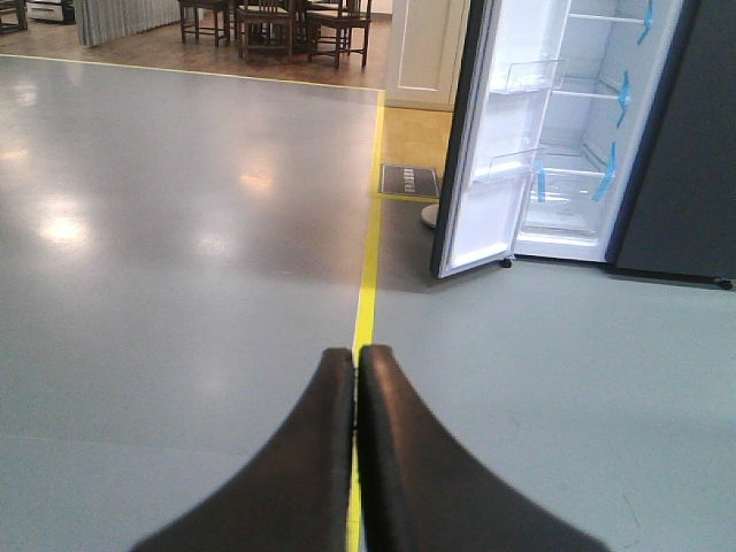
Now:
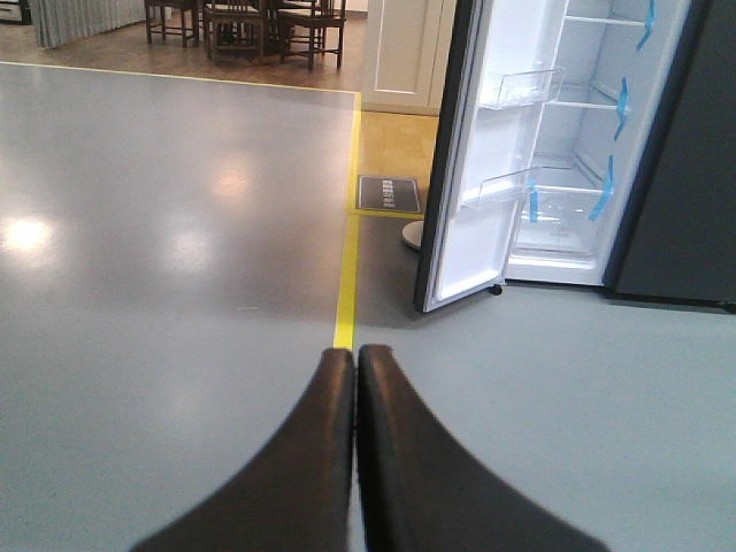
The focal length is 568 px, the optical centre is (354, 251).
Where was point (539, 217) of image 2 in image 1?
[547, 198]
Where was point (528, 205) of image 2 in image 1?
[536, 186]
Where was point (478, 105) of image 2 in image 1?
[489, 90]
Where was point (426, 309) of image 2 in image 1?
[440, 276]
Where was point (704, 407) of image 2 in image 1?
[688, 363]
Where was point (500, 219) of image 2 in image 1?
[510, 196]
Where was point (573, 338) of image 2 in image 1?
[573, 305]
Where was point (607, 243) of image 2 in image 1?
[609, 222]
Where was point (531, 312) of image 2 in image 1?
[537, 282]
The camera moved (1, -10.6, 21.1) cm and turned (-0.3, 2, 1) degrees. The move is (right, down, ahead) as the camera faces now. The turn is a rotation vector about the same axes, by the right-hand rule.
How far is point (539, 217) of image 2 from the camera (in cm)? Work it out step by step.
In image 1: (547, 198)
Lens distortion: small
With the camera's turn undone = (547, 198) rotated by (0.3, -2, -1) degrees = (524, 192)
Disparity in y = 192 - 217 = -25 px
Pixels from centre = 192 - 251 = -59 px
Depth = (focal length · move down - pixels from centre · move ahead) / disparity = (568 · (-10.6) - (-59) · 21.1) / (-25) = (-6020.8 - (-1244.9)) / (-25) = -4775.9 / (-25) = 191.0 cm
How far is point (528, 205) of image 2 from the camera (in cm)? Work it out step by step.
In image 1: (536, 186)
Lens distortion: small
With the camera's turn undone = (536, 186) rotated by (0.3, -2, -1) degrees = (513, 181)
Disparity in y = 181 - 205 = -24 px
Pixels from centre = 181 - 251 = -70 px
Depth = (focal length · move down - pixels from centre · move ahead) / disparity = (568 · (-10.6) - (-70) · 21.1) / (-24) = (-6020.8 - (-1477)) / (-24) = -4543.8 / (-24) = 189.3 cm
